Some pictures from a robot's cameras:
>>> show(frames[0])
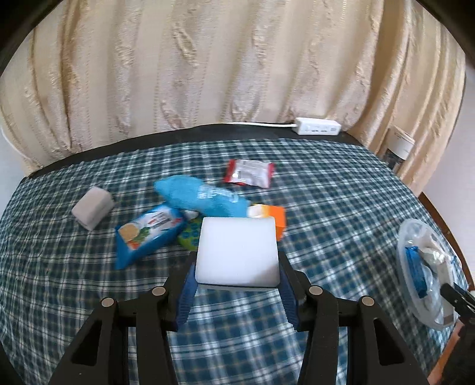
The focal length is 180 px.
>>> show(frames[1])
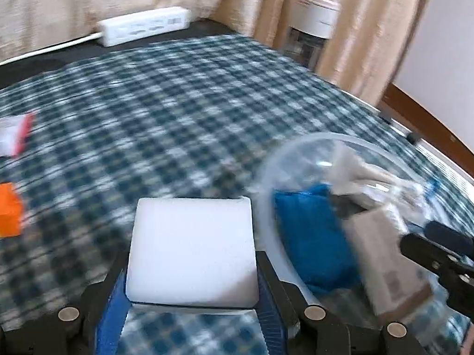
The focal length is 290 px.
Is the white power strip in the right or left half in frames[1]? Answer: left
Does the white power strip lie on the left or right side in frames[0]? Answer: right
